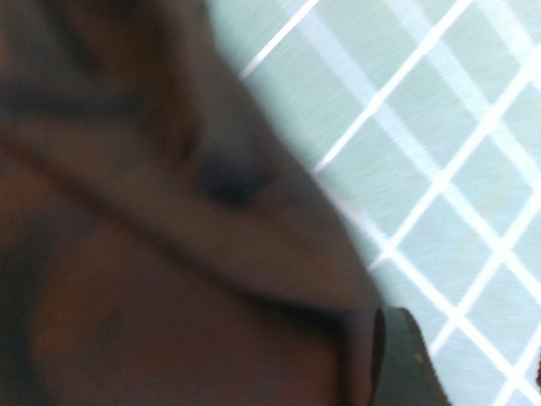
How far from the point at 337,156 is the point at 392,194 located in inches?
1.18

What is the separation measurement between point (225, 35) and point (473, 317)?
160 mm

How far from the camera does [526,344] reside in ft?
0.751

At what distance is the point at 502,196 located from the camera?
23.6cm

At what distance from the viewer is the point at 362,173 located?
0.210 meters

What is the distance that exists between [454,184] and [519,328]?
7.3 cm

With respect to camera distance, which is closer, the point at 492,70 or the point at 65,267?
the point at 65,267

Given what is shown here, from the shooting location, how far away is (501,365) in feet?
0.731

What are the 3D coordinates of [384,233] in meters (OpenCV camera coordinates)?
(0.048, 0.013, 0.211)

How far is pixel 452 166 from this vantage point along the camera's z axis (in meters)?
0.226

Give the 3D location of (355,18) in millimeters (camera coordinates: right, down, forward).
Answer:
(36, -77, 215)

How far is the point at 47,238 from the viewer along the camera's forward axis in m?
0.165

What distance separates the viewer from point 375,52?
21.6 centimetres

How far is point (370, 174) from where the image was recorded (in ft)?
0.693

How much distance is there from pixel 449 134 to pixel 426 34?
4.5 cm

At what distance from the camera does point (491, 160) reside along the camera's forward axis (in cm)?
23.4

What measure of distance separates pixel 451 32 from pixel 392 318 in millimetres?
171

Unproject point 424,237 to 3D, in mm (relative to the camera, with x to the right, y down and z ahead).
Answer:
(67, 15, 219)

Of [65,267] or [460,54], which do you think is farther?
[460,54]

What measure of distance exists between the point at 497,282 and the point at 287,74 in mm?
134
